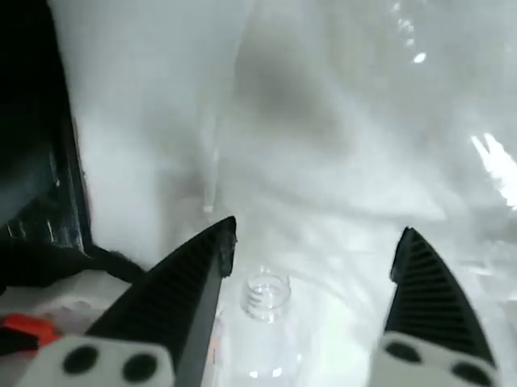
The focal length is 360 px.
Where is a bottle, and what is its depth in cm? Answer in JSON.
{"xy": [262, 348], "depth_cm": 18.8}
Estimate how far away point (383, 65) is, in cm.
13.1
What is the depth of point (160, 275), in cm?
10.2
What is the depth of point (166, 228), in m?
0.160
